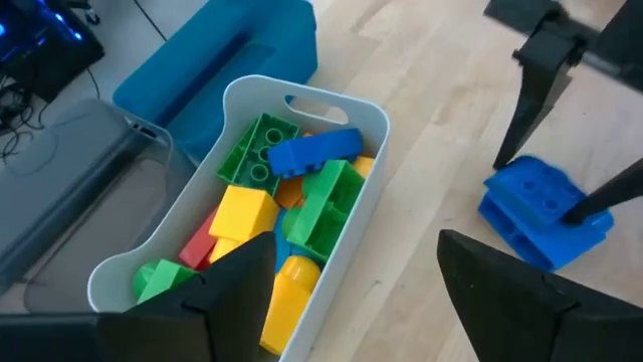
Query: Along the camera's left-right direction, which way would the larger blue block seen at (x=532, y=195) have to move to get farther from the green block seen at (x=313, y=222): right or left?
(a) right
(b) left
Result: (a)
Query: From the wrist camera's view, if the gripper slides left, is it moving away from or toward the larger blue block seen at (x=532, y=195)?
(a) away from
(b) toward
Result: (a)
